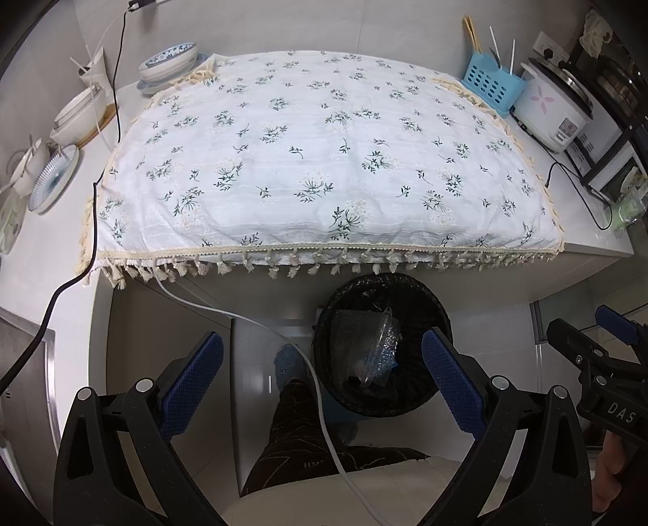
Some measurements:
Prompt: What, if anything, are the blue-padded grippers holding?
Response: The grippers are not holding anything.

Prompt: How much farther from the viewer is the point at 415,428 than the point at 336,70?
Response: 49.6 cm.

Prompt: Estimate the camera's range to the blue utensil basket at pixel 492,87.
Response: 39.1 cm.

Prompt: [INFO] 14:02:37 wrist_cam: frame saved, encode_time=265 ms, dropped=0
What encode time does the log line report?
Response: 265 ms

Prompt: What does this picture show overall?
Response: It is a view from above of a kitchen counter with a flowered, tasselled cloth spread over it, dishes and a cooker at the sides, a lined bin below, and black-and-blue grippers in the foreground.

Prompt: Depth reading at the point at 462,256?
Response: 33.4 cm.

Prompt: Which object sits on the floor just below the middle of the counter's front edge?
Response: A trash bin with a black liner

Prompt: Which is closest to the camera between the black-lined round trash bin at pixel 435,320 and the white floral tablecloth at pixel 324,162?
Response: The white floral tablecloth.

